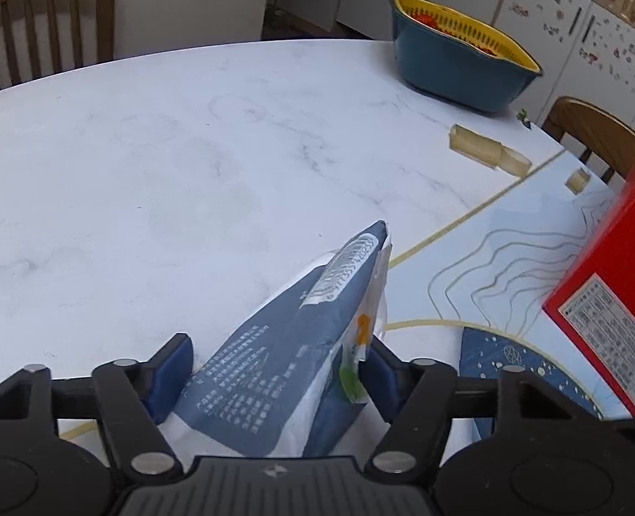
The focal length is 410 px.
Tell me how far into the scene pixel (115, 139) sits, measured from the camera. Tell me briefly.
About 0.249 m from the camera.
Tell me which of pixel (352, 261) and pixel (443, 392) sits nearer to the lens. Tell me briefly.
Going with pixel (443, 392).
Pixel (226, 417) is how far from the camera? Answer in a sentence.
The depth is 0.098 m.
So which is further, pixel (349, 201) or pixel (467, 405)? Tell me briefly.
pixel (349, 201)
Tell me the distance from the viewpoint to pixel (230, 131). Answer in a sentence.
I'd estimate 0.283 m.
